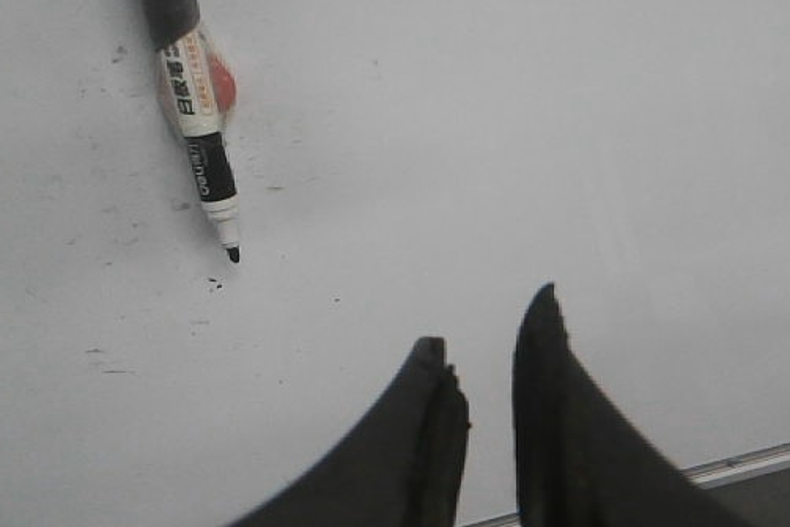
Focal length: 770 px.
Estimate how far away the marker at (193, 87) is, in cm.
28.4
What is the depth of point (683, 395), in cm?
43.3
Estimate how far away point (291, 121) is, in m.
0.335
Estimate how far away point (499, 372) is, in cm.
40.2
